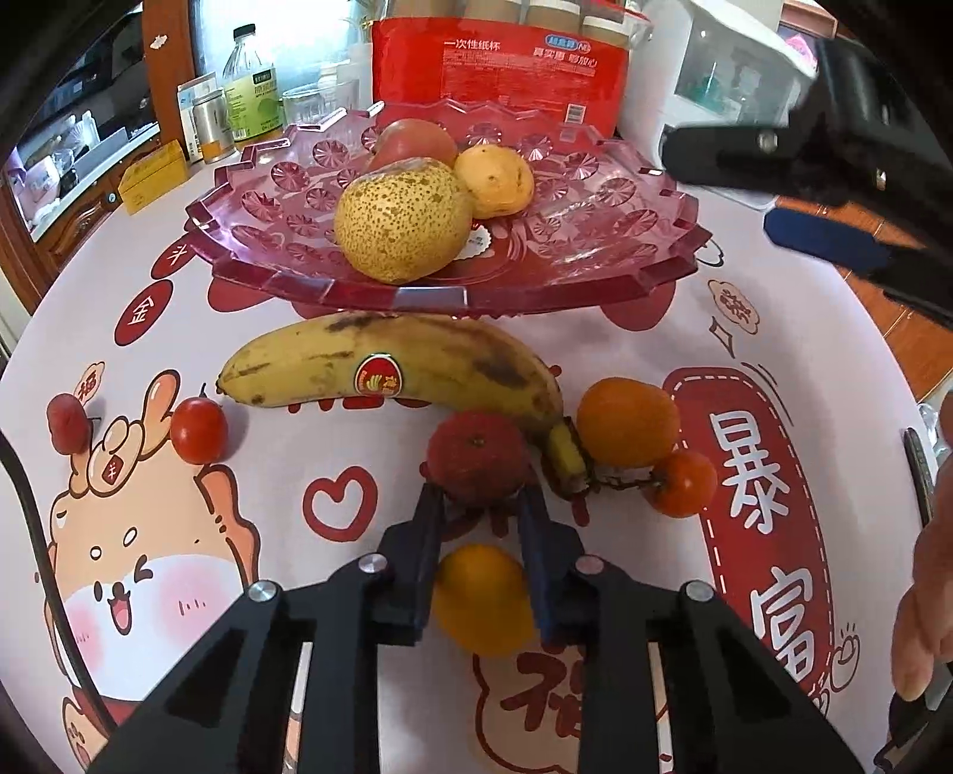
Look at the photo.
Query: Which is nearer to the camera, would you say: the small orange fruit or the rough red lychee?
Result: the small orange fruit
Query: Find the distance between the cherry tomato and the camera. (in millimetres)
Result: 115 mm
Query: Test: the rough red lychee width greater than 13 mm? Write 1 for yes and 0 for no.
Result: 1
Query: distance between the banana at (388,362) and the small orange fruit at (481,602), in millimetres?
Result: 86 mm
